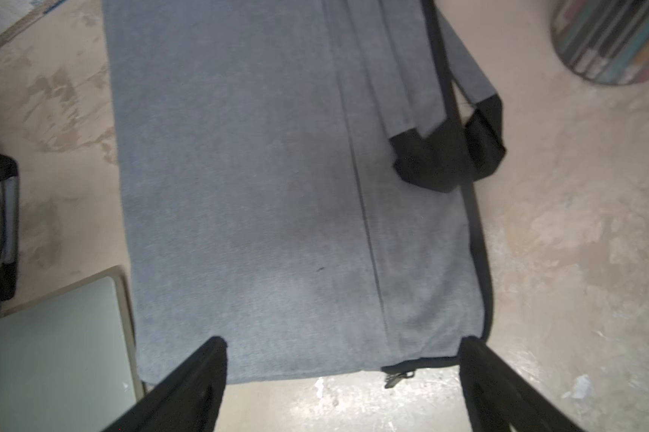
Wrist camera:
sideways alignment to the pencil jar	Right by 16 centimetres
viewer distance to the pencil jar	14 centimetres
